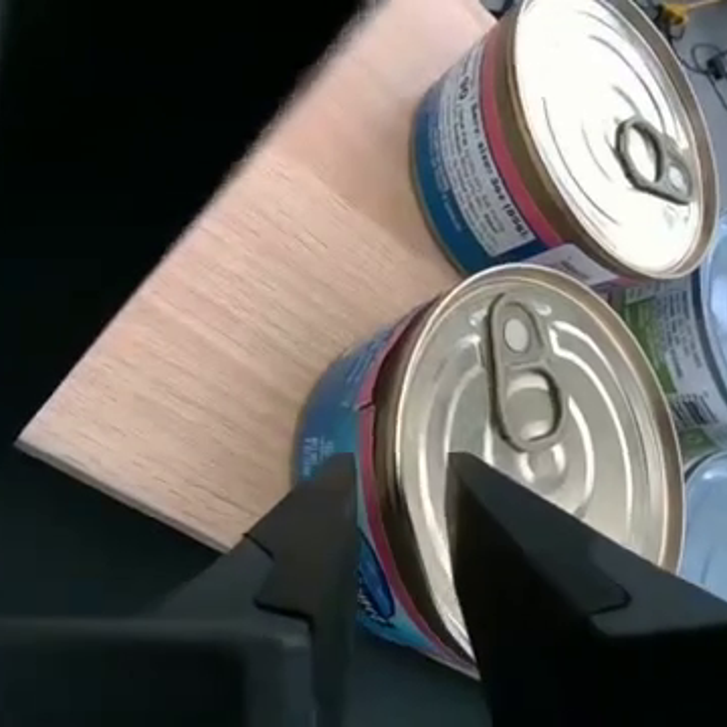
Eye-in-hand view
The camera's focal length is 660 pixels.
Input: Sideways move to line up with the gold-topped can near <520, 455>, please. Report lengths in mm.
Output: Right: 29 mm
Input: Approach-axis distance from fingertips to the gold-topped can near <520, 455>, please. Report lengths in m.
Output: Approximately 0.028 m
